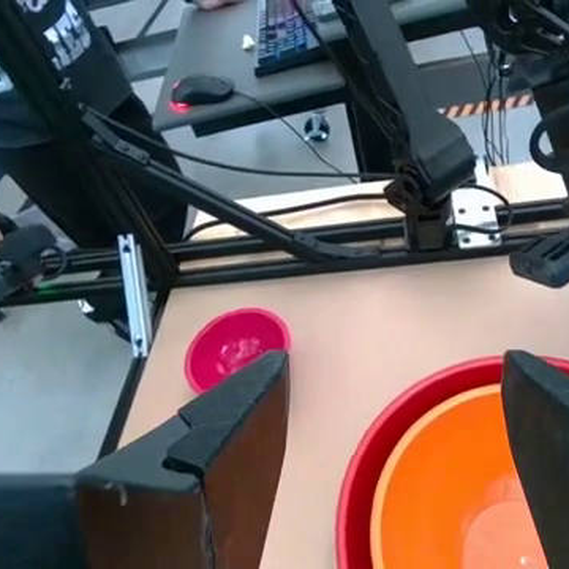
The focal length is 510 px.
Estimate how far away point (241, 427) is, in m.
0.076
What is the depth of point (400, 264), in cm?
67.6
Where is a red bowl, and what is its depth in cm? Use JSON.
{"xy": [474, 373], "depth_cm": 42.1}
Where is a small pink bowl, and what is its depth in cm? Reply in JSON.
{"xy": [245, 332], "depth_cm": 60.2}
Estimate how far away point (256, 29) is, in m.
1.152
